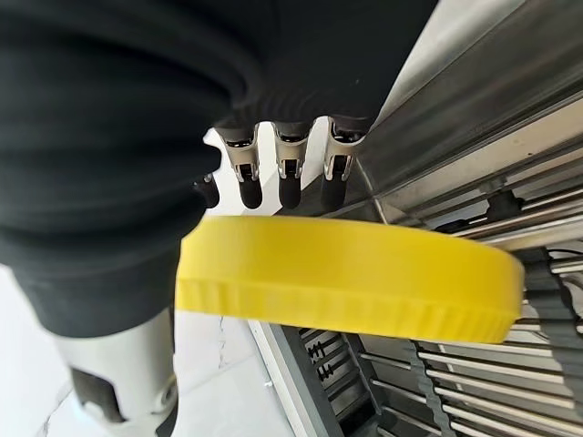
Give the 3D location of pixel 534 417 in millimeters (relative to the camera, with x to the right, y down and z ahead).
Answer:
(166, 119, 182)

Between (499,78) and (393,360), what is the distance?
0.244m

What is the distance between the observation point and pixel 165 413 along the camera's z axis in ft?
0.251

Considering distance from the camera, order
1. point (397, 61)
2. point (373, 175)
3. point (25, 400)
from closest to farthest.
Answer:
point (397, 61) → point (373, 175) → point (25, 400)

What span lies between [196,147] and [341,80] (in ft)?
0.161

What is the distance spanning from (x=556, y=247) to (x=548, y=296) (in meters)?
0.026

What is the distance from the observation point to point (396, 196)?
0.203 metres

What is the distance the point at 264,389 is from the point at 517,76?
44.8cm

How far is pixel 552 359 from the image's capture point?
0.163 m

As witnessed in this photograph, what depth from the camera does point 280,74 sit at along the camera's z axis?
71 mm

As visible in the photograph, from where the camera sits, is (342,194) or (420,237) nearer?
(420,237)

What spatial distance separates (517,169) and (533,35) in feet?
0.198

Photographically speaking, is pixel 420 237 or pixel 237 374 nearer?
pixel 420 237

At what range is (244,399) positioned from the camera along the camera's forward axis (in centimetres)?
42.1

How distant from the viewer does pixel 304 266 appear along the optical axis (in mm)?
110

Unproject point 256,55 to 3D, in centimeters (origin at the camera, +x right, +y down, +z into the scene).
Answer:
(-0.4, -3.7, 6.0)

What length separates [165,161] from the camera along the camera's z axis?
0.174ft

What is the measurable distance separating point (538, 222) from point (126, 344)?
0.174 m

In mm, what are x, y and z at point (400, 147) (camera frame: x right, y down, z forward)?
(79, -55, 185)

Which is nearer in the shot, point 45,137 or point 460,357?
point 45,137

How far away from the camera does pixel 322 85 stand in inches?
3.25

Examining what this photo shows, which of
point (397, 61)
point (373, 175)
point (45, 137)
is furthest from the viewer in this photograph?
point (373, 175)

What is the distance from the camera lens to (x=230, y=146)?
14.7 cm
